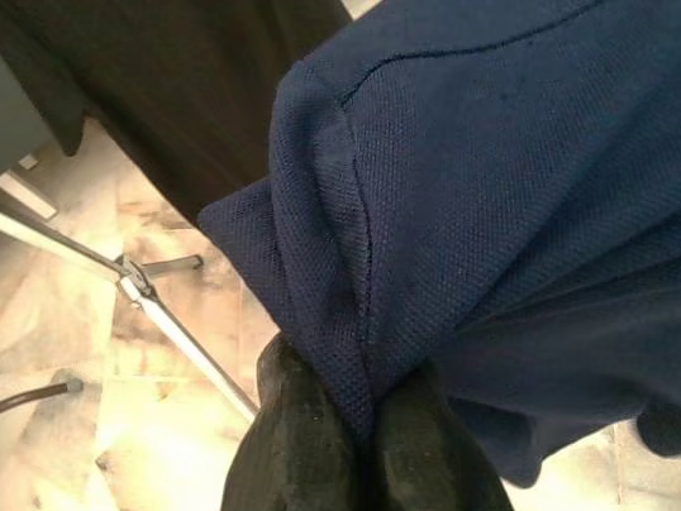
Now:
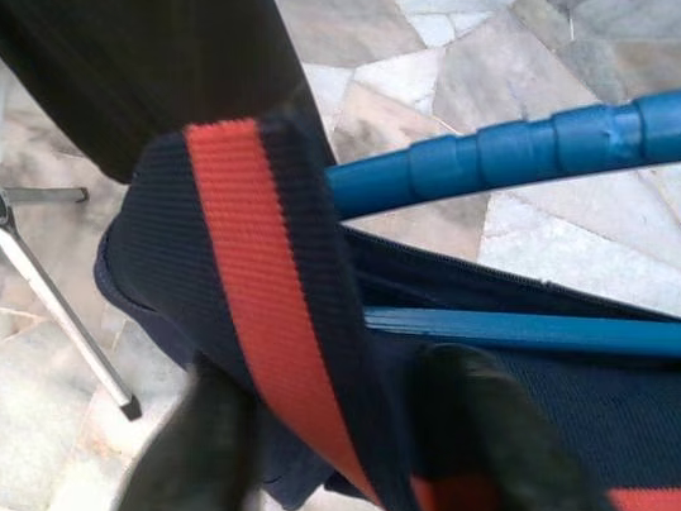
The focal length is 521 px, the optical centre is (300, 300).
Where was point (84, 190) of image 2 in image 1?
[198, 256]
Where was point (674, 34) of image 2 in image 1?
out of view
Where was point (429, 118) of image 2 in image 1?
hidden
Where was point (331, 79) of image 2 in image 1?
hidden
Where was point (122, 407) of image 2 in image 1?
hidden
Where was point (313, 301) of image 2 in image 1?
moved
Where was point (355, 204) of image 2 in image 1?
moved
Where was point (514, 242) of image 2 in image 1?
hidden
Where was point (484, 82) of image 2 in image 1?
hidden
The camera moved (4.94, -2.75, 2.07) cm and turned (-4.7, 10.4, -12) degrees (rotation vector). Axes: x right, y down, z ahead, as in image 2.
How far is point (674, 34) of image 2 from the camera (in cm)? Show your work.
Same point in image 1: out of view, so can't triangulate
Depth ≈ 104.3 cm
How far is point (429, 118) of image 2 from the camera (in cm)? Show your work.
Same point in image 1: hidden, so can't triangulate
Depth ≈ 101.8 cm
